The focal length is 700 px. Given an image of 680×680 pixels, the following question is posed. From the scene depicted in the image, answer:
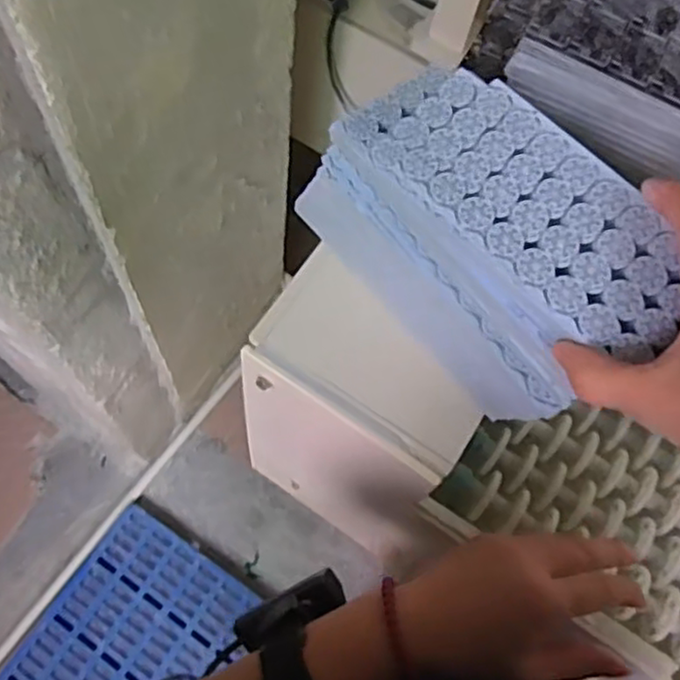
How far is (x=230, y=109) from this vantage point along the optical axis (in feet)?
2.710

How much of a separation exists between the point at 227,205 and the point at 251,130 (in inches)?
4.71

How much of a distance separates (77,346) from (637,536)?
63.6cm

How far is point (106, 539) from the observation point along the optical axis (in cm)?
146.5

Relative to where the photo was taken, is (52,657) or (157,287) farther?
(52,657)

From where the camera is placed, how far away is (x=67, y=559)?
1.459 metres

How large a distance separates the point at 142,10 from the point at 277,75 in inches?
13.22

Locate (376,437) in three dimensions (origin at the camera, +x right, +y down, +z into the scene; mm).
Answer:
(22, 60, 445)

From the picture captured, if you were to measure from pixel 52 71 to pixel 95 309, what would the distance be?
39.0cm

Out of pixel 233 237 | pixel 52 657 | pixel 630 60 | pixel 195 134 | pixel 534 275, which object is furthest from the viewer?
pixel 52 657

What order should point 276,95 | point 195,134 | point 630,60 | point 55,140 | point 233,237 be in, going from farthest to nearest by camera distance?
point 233,237, point 276,95, point 195,134, point 55,140, point 630,60

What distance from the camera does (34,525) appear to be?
1498 mm

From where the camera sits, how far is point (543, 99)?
403 millimetres

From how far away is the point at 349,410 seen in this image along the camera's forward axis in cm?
45.2

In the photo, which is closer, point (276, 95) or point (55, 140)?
point (55, 140)

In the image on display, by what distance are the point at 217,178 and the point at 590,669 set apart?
0.694 metres

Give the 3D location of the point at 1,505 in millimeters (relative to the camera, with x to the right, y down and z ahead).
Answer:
(-752, 365, 1546)

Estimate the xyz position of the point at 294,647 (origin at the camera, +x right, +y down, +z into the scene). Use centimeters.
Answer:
(-2.7, 17.5, 41.3)

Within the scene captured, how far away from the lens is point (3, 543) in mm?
1515

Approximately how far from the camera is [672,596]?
53.1 centimetres

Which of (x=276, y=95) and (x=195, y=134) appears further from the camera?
(x=276, y=95)

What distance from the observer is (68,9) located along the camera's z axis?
0.470 m

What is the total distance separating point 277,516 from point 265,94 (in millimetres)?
922
